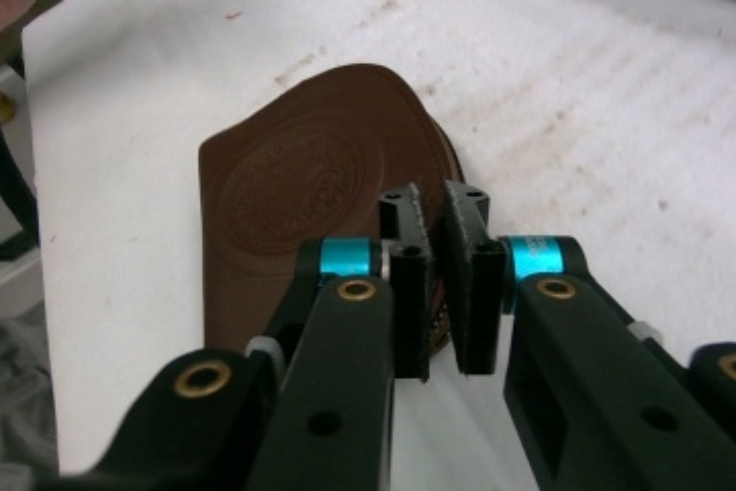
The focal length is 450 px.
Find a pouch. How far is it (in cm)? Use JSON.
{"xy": [309, 205], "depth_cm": 13.5}
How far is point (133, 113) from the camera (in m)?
0.250
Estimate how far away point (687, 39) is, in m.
0.159
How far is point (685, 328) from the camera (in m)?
0.111
